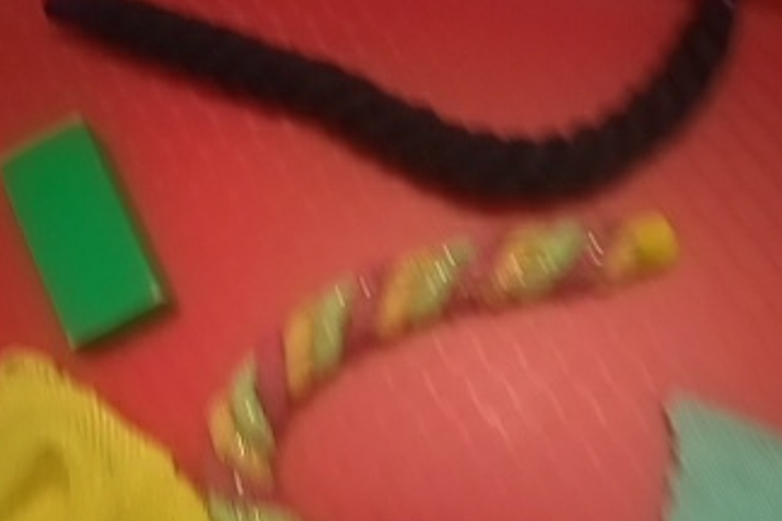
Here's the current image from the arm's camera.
- Swinging the camera right or left would put the green block seen at (88, 252) farther from the centre of view. Which is it?
- Right.
- Sliding the green block seen at (88, 252) straight sideways out of the frame, which way is the longer trip, right or left?
- Right.
